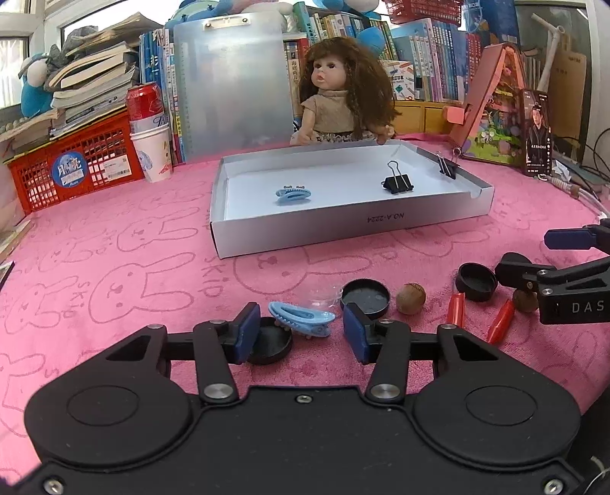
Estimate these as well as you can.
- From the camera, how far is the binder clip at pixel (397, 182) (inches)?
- 13.2 in
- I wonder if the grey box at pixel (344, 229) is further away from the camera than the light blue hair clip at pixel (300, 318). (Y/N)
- Y
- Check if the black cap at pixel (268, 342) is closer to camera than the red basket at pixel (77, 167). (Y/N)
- Y
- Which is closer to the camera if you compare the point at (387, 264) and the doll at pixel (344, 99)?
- the point at (387, 264)
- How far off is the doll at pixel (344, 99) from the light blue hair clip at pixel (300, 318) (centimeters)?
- 43.6 cm
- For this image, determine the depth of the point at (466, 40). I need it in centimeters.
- 53.5 cm
